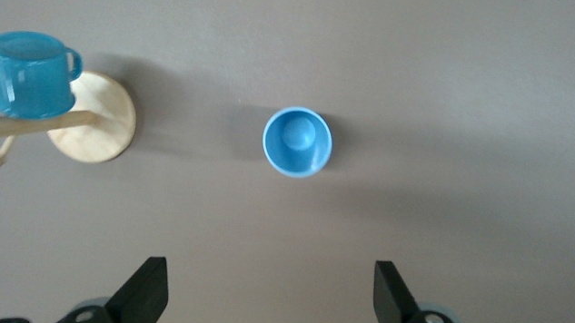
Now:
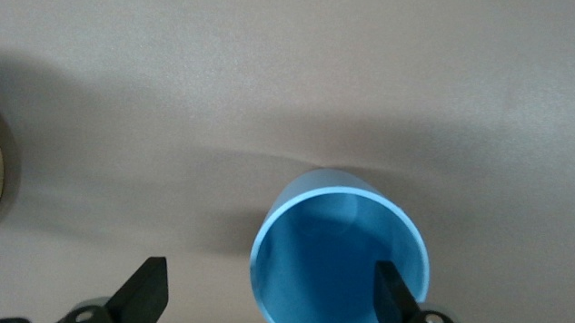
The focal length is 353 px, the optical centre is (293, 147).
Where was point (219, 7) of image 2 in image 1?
[242, 34]
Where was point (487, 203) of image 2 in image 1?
[382, 128]
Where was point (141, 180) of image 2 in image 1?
[205, 122]
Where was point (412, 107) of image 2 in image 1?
[340, 80]
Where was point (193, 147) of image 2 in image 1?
[231, 104]
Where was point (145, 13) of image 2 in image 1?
[206, 38]
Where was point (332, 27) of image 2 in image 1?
[299, 42]
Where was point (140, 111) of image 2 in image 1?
[204, 87]
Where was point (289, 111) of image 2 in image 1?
[279, 84]
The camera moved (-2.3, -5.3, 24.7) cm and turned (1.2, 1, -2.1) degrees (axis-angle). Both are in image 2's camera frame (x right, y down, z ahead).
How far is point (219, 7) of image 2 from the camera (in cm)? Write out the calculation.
Match in image 1: (242, 34)
Lens distortion: small
With the camera's turn undone = (242, 34) rotated by (-1.2, -1, 2.1) degrees = (240, 40)
Parallax in y = 40 − 7 = 33 px
Pixels from centre = 40 − 147 = -107 px
Depth = (focal length × move down − pixels from centre × move ahead) / parallax = (353 × (-5.3) − (-107) × 24.7) / 33 = (-1870.9 − (-2642.9)) / 33 = 772 / 33 = 23.4 cm
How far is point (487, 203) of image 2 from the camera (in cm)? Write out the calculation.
Match in image 1: (382, 128)
Lens distortion: small
With the camera's turn undone = (382, 128) rotated by (-1.2, -1, 2.1) degrees = (376, 139)
Parallax in x = 376 − 487 = -111 px
Pixels from centre = 376 − 293 = 83 px
Depth = (focal length × move right − pixels from centre × move ahead) / parallax = (353 × (-2.3) − 83 × 24.7) / (-111) = (-811.9 − 2050.1) / (-111) = -2862 / (-111) = 25.8 cm
